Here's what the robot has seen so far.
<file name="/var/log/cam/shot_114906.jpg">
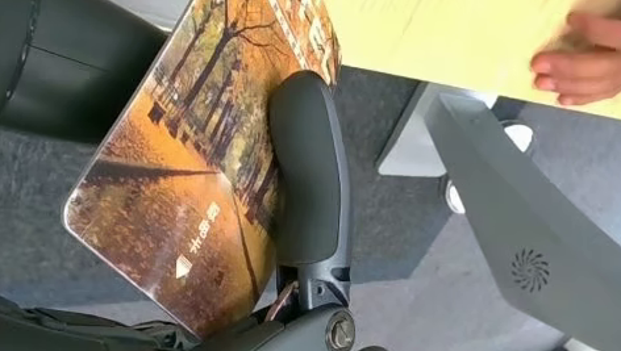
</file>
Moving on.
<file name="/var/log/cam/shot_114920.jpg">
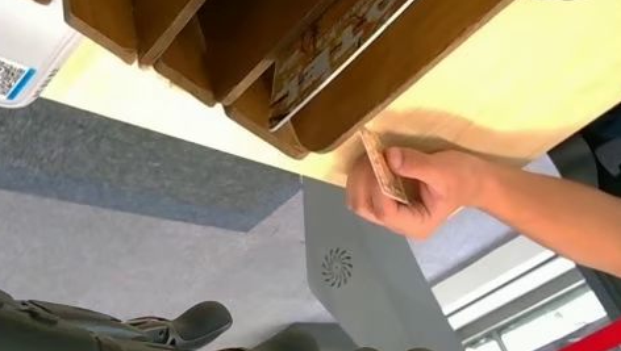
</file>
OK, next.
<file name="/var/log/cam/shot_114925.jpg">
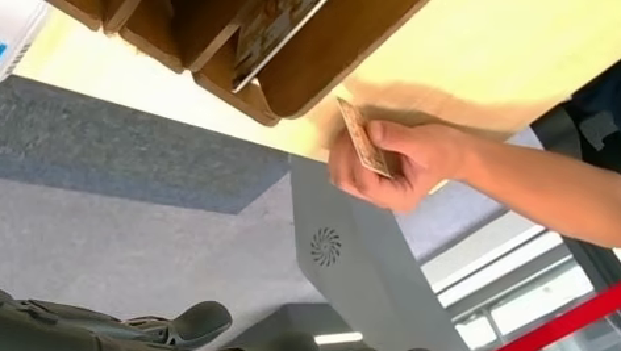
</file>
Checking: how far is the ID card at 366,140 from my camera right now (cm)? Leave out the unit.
41
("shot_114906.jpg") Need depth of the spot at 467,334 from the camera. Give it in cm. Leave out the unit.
278
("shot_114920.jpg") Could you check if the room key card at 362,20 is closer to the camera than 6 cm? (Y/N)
N
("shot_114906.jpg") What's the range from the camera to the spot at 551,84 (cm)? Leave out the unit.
38
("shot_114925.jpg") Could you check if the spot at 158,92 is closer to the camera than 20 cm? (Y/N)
N
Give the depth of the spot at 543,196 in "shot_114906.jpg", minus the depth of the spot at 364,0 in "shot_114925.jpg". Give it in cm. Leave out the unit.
112
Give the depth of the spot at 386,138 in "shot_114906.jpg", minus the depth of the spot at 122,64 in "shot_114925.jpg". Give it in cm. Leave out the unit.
123
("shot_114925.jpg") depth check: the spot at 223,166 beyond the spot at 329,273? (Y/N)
Y
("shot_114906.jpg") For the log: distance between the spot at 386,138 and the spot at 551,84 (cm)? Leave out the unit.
115
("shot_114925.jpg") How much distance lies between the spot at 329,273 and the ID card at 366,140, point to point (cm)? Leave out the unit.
89
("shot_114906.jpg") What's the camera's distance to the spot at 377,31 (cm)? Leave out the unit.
29
